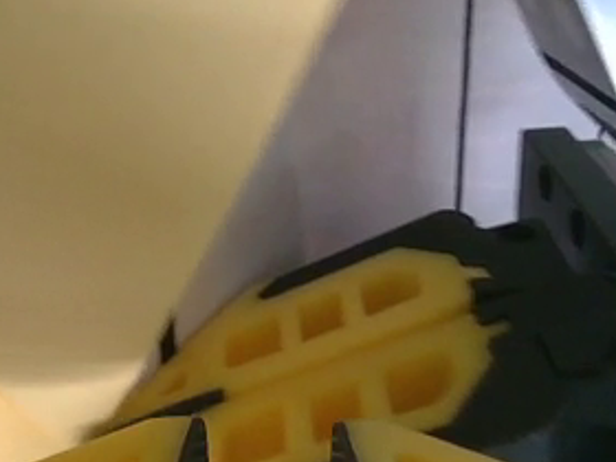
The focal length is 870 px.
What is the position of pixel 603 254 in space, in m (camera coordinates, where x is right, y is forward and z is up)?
(0.044, 0.133, -0.003)

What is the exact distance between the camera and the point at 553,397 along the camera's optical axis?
0.109m

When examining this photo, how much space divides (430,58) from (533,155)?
0.141 feet

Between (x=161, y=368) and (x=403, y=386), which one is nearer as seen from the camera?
(x=403, y=386)

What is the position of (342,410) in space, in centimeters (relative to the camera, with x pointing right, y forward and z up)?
(0.4, 12.1, -2.4)

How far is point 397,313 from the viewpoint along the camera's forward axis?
13.1 cm

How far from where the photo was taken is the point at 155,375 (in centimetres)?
14.5

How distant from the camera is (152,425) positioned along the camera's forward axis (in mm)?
89

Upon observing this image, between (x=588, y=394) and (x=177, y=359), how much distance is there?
0.218 ft

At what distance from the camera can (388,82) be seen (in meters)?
0.182

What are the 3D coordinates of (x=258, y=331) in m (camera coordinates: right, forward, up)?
(-0.008, 0.144, -0.016)

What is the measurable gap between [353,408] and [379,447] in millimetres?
36

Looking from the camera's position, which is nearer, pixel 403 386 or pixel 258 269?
pixel 403 386

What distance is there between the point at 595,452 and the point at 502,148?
131mm

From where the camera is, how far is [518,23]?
0.739ft

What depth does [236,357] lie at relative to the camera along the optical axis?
142 millimetres

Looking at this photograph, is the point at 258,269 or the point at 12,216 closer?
the point at 12,216

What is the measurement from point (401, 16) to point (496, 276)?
0.230 ft

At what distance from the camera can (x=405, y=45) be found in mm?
183

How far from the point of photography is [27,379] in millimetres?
121

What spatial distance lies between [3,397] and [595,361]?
0.256 ft
